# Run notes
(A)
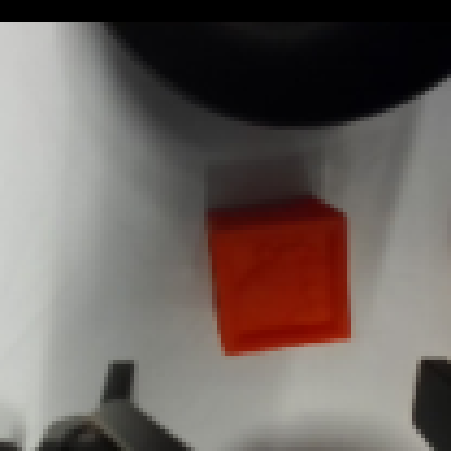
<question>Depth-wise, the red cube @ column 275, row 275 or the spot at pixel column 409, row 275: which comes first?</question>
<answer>the red cube @ column 275, row 275</answer>
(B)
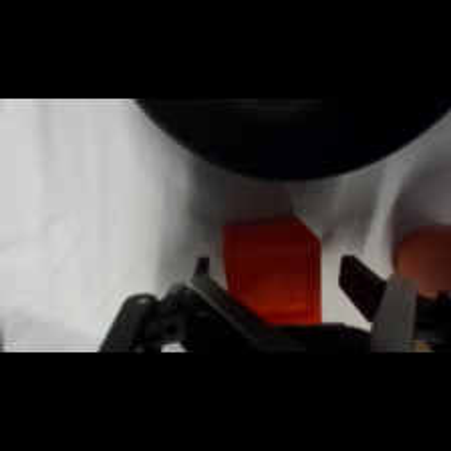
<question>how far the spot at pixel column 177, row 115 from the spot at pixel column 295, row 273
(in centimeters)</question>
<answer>10.7 cm</answer>
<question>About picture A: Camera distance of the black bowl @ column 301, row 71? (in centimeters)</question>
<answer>24.8 cm</answer>
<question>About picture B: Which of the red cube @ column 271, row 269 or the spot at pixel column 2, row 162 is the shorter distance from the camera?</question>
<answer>the red cube @ column 271, row 269</answer>
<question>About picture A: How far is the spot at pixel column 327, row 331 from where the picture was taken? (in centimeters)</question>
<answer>23.2 cm</answer>
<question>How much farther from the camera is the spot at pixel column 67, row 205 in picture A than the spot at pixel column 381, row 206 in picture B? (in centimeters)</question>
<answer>7.9 cm</answer>
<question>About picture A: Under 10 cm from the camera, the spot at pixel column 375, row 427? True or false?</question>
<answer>false</answer>
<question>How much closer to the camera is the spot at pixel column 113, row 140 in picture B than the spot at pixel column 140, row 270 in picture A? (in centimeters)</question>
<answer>10.3 cm</answer>
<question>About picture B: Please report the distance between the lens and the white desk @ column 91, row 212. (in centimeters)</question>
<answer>18.3 cm</answer>
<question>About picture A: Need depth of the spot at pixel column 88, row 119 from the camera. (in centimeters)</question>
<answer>25.7 cm</answer>
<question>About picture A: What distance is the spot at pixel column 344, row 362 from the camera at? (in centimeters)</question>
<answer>29.0 cm</answer>
